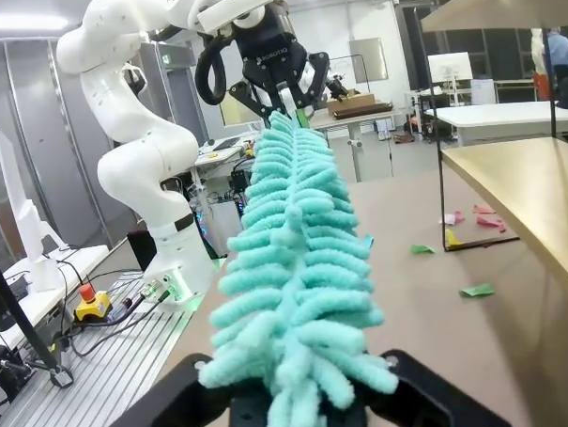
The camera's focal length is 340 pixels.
Verify: the spot at (434, 200) has smaller depth from the camera than the spot at (17, 122). Answer: Yes.
What's the distance between the spot at (434, 200) and the spot at (212, 19)? Reply in plain English. Answer: The direct distance between the spot at (434, 200) and the spot at (212, 19) works out to 0.56 m.
Depth check: which is nearer the camera, the spot at (418, 149) or the spot at (20, 108)? Reply in plain English. Answer: In this photo, of the spot at (418, 149) and the spot at (20, 108), the one closer to the camera is the spot at (20, 108).
